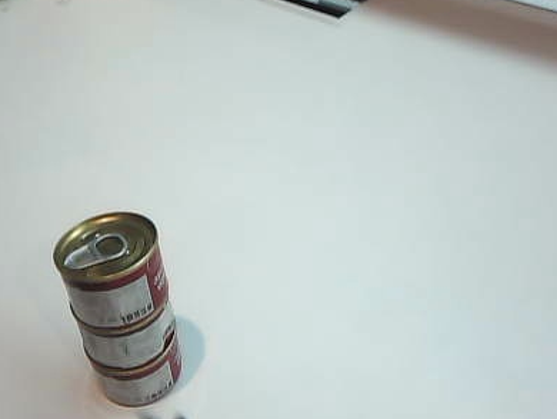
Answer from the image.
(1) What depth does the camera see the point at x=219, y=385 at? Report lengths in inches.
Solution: 15.6 inches from the camera.
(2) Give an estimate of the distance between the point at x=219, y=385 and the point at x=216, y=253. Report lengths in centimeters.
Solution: Roughly 10.7 centimeters in a straight line.
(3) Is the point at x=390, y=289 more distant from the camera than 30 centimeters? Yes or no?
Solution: Yes.
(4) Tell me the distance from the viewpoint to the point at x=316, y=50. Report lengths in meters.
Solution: Close to 0.679 meters.
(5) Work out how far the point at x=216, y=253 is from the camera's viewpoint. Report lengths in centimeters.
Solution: Roughly 47.2 centimeters from the viewpoint.
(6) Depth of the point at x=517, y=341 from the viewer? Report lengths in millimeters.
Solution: Looks like 415 millimeters.
